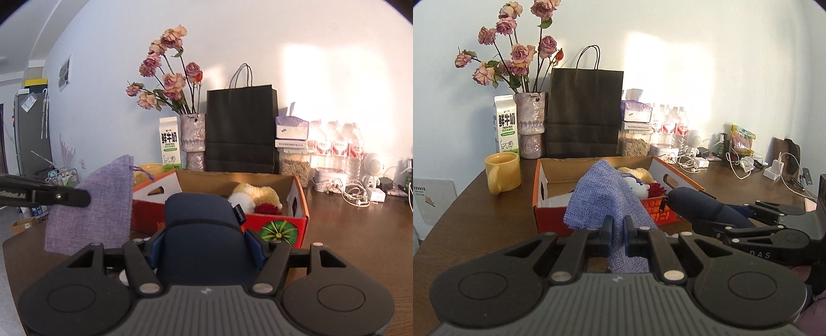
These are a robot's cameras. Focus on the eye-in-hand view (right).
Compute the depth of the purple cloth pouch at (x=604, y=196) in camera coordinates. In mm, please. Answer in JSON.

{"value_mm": 154}

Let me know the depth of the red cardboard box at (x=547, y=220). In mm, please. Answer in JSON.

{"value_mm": 277}

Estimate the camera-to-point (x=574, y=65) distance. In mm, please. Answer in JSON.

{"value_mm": 652}

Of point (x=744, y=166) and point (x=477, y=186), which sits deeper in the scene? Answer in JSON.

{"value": "point (x=744, y=166)"}

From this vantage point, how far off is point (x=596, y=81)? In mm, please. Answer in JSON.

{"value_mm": 605}

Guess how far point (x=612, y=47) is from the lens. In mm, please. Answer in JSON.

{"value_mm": 649}

